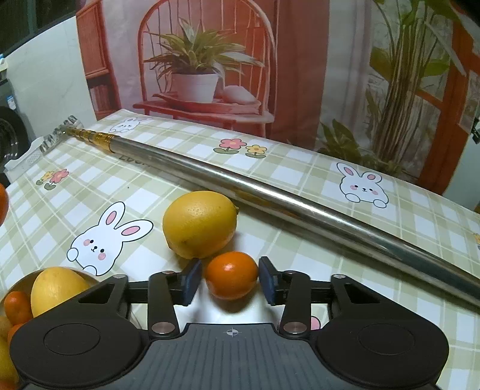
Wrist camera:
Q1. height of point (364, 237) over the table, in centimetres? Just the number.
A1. 2.5

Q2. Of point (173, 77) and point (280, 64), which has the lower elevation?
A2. point (173, 77)

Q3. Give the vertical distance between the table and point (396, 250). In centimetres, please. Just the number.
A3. 2.6

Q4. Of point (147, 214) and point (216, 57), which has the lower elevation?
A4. point (147, 214)

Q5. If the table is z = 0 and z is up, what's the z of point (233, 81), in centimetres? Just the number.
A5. 4.7

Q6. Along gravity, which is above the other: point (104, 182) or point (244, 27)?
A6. point (244, 27)

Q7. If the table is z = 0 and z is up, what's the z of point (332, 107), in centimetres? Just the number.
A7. 2.1

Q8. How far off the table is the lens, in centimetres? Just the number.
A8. 16.2

